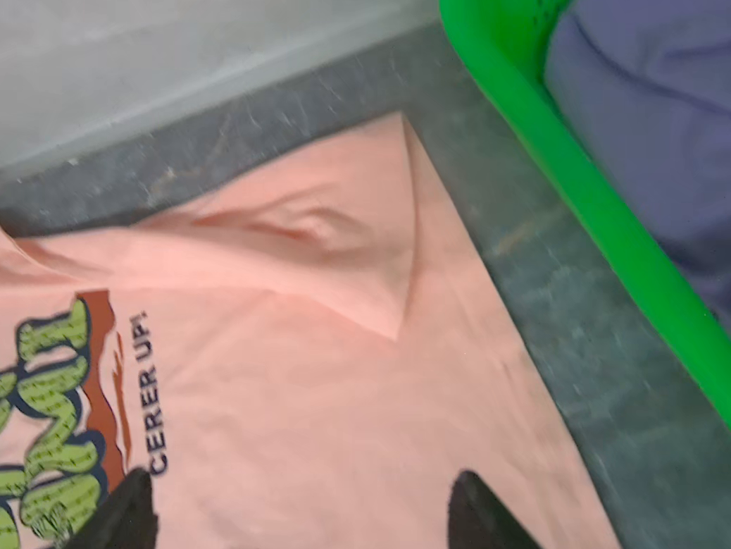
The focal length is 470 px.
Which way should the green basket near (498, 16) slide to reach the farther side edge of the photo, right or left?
left
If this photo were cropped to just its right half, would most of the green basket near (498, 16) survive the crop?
yes
